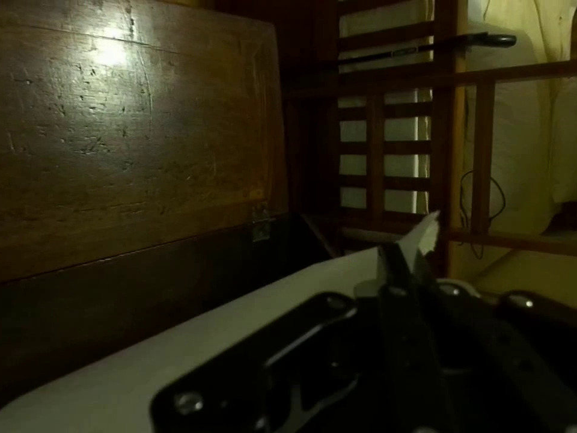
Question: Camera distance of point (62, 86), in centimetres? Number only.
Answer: 53.3

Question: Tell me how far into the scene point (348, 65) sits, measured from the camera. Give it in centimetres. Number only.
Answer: 127.8

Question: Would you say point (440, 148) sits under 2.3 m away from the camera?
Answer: yes

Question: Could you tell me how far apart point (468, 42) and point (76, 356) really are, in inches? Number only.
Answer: 40.4

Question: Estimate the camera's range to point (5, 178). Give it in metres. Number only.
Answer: 0.494

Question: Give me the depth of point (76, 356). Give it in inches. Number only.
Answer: 22.0

